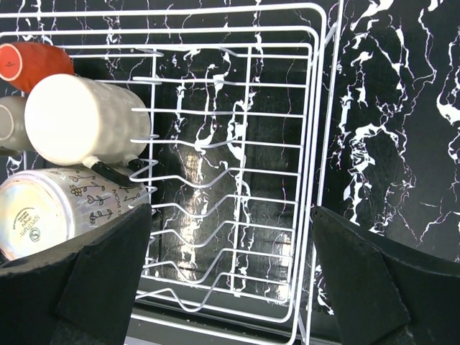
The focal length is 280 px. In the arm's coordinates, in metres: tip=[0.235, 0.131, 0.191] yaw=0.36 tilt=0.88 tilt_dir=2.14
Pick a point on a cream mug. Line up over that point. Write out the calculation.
Cream mug: at (82, 122)
Going straight down, the gripper lands at: (269, 189)
Error right in the image: about -0.150 m
Error up in the image: about 0.065 m
Image right, in the arm's axes = (cos(yaw), sin(yaw)) = (cos(0.36), sin(0.36)) = (0.936, 0.352)
Image up, in the arm's axes = (-sin(yaw), cos(yaw)) = (-0.352, 0.936)
Move = error right * image right + error up * image up = -0.150 * (0.936, 0.352) + 0.065 * (-0.352, 0.936) = (-0.163, 0.008) m
Target = tip + move = (0.235, 0.131) + (-0.163, 0.008) = (0.072, 0.139) m
Length of the move = sqrt((-0.163)^2 + 0.008^2) = 0.163 m
Lined up to begin with (within 0.02 m)? 0.163 >= 0.02, so no
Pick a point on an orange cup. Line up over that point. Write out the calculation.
Orange cup: at (27, 62)
Going straight down, the gripper lands at: (269, 189)
Error right in the image: about -0.243 m
Error up in the image: about 0.136 m
Image right, in the arm's axes = (cos(yaw), sin(yaw)) = (cos(0.36), sin(0.36)) = (0.936, 0.352)
Image up, in the arm's axes = (-sin(yaw), cos(yaw)) = (-0.352, 0.936)
Move = error right * image right + error up * image up = -0.243 * (0.936, 0.352) + 0.136 * (-0.352, 0.936) = (-0.275, 0.042) m
Target = tip + move = (0.235, 0.131) + (-0.275, 0.042) = (-0.040, 0.173) m
Length of the move = sqrt((-0.275)^2 + 0.042^2) = 0.278 m
Lined up to begin with (within 0.02 m)? 0.278 >= 0.02, so no
